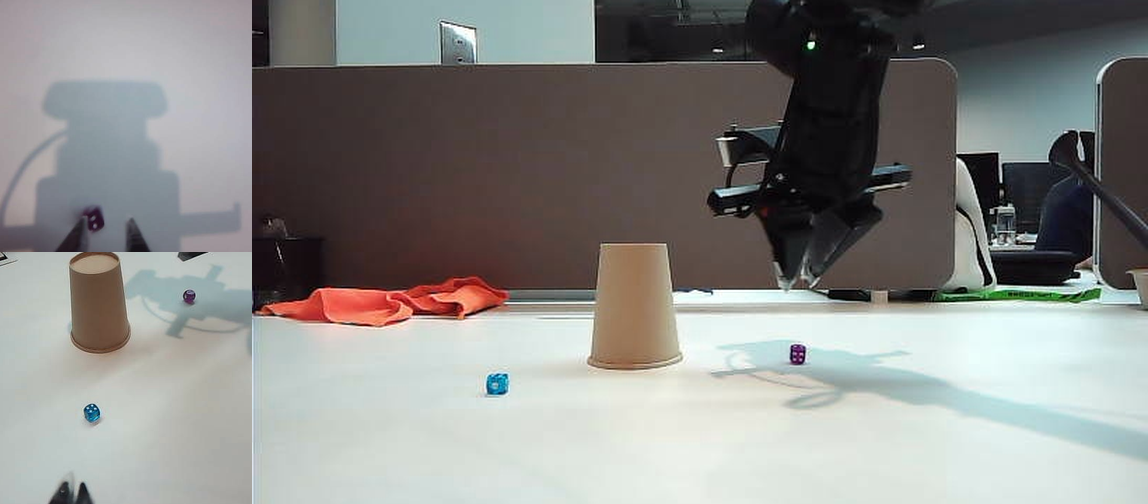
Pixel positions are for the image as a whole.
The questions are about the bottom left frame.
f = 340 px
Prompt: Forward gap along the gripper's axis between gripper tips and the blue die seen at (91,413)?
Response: 18 cm or so.

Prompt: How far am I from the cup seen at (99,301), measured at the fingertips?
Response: Approximately 27 cm.

